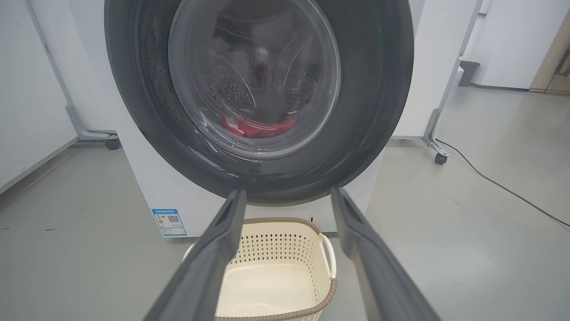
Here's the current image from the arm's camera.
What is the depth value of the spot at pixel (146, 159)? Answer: Its depth is about 475 millimetres.
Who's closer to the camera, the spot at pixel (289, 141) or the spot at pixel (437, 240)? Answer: The spot at pixel (289, 141) is the nearer one.
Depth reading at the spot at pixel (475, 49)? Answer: Depth: 2198 millimetres.
